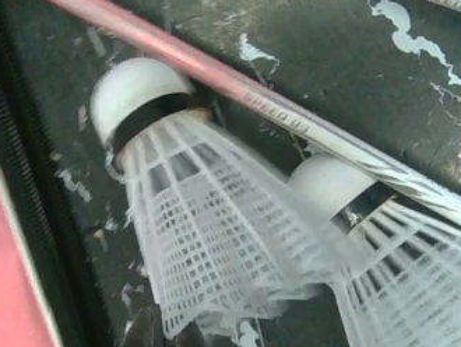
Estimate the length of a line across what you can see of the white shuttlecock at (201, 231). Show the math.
Real span ≈ 8.6 cm
Opposite edges: (93, 124), (280, 309)
Span in pixels = √((280 - 93)² + (309 - 124)²) = 263 px
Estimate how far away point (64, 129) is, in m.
0.198
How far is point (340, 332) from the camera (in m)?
0.202
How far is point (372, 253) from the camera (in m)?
0.182
